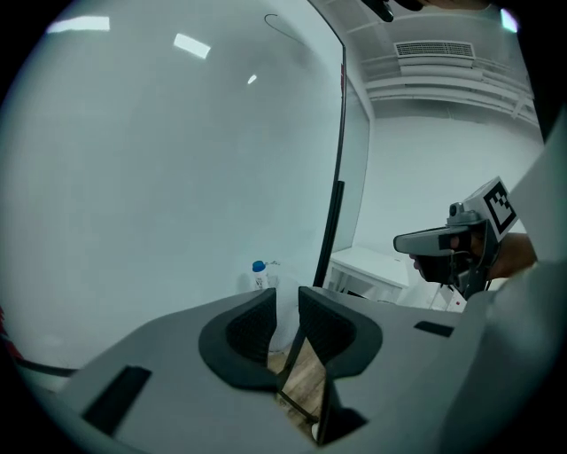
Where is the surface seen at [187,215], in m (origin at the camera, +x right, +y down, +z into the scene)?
(-0.089, -0.010, 0.107)

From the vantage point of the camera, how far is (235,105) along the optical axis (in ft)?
0.361

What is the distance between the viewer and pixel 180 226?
0.340 ft

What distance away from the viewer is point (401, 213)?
1.251 m

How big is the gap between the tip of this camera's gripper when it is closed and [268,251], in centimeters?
8.8

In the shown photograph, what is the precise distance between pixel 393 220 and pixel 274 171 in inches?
67.42

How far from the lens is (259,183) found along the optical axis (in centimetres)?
15.6

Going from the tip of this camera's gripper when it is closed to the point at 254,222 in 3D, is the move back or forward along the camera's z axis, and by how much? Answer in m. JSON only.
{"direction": "forward", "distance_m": 0.053}

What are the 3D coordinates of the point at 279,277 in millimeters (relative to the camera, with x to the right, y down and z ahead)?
(-9, 88, 220)

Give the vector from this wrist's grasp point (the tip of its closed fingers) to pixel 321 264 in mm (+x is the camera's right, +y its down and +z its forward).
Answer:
(84, 45, 212)

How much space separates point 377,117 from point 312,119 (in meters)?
2.227

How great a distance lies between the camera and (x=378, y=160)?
1.405 metres

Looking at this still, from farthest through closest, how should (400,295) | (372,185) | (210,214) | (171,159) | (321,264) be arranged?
1. (372,185)
2. (400,295)
3. (321,264)
4. (210,214)
5. (171,159)

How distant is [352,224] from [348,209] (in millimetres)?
246

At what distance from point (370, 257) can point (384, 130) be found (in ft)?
5.587

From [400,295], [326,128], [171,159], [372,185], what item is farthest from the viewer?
[372,185]

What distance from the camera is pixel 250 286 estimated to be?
17.6 cm

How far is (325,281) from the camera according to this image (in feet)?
3.263

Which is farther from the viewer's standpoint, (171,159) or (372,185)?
(372,185)

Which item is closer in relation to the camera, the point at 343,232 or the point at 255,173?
the point at 255,173

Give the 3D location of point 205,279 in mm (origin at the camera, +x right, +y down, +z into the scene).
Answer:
(-87, 60, 129)

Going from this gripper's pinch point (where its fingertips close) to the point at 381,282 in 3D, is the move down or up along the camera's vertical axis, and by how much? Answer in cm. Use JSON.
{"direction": "down", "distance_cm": 30.6}

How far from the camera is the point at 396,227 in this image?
1.283 metres

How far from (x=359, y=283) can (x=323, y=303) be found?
185.2 cm

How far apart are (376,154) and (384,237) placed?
1061 millimetres

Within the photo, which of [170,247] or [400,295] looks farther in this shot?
[400,295]

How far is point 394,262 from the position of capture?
1049 millimetres
